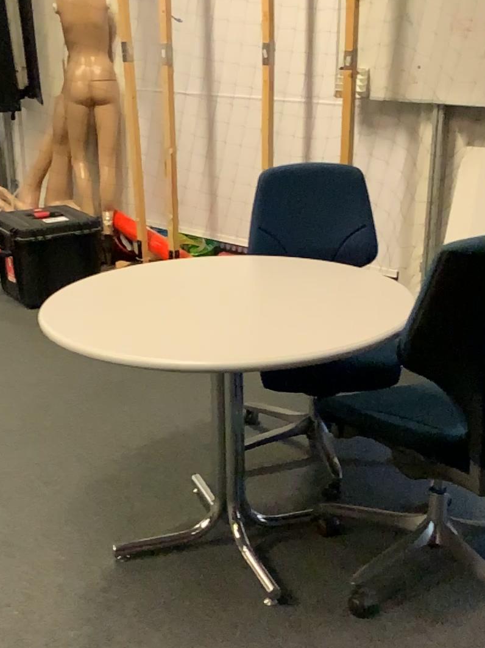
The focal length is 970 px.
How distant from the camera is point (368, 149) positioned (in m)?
4.53

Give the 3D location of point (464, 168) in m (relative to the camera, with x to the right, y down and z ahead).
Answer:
(0.93, -0.65, 4.14)

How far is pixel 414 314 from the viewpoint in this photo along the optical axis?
2.35m

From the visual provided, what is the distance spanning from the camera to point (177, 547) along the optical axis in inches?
108

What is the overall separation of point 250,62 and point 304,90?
1.37ft

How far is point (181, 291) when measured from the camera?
2.66 metres

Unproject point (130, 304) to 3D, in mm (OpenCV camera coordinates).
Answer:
(-290, -49, 2517)

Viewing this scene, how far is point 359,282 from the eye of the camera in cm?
273

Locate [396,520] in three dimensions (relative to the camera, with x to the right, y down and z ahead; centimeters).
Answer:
(45, 58, 288)

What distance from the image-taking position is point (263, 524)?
2.93m

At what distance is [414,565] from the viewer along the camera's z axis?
8.58 feet

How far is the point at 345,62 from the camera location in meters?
4.28

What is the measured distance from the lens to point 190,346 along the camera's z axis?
2209 mm
